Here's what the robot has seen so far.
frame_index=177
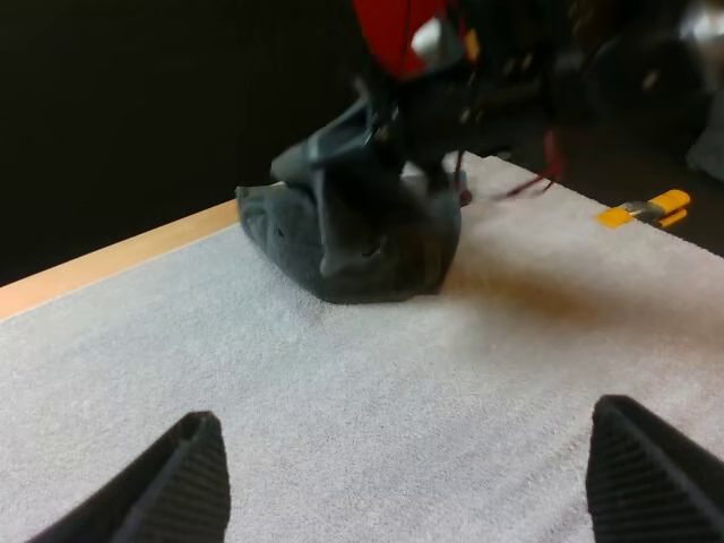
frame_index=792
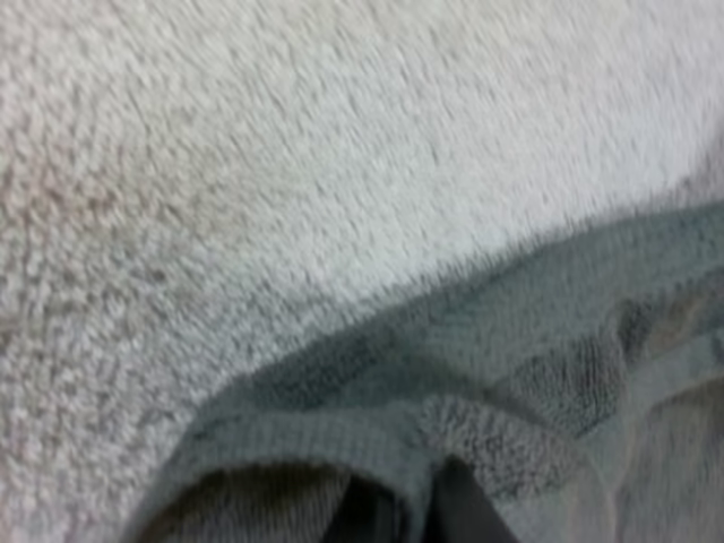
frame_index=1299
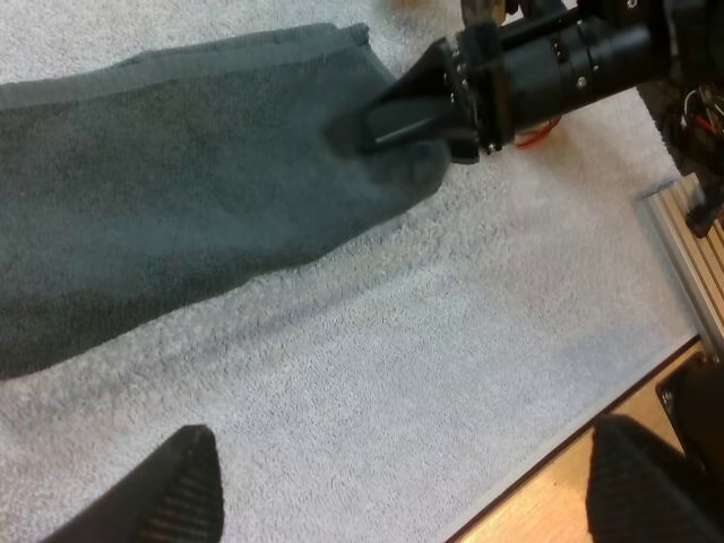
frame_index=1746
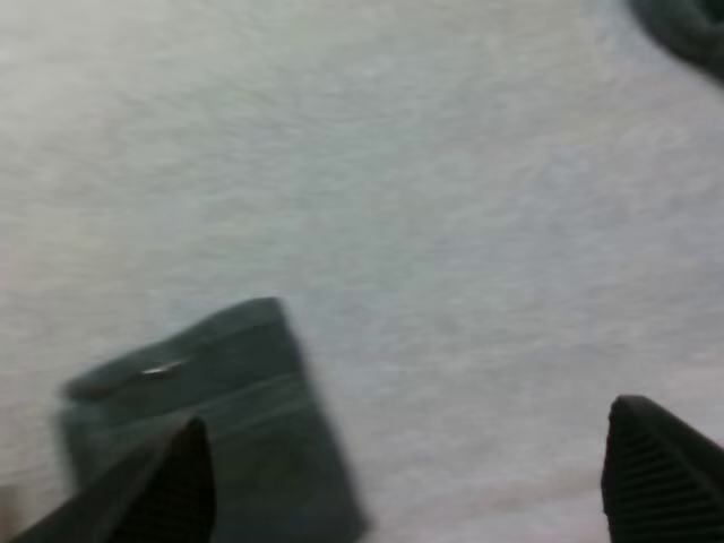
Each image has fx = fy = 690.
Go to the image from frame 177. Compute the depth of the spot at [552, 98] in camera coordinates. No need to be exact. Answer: 453 millimetres
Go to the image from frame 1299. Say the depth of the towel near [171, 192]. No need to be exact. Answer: 362 millimetres
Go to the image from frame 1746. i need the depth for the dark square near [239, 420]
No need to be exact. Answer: 381 millimetres
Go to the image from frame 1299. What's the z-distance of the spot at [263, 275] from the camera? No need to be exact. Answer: 383 millimetres
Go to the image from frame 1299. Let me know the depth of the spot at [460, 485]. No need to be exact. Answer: 417 millimetres
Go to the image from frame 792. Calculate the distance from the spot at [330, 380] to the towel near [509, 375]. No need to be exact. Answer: 40 millimetres
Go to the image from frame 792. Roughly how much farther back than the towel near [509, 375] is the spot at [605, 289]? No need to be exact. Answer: 23 millimetres
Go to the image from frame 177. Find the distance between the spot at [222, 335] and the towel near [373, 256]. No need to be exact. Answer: 154 millimetres
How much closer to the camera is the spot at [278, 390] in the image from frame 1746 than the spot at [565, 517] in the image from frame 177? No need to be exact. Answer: 81 millimetres
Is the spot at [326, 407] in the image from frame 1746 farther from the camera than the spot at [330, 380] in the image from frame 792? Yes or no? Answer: yes
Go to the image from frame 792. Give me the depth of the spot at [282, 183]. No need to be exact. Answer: 128 millimetres
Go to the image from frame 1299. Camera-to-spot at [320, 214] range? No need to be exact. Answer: 403 millimetres
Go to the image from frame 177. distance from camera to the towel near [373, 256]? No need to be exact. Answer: 617 millimetres
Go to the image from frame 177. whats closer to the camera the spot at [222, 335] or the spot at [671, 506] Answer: the spot at [671, 506]
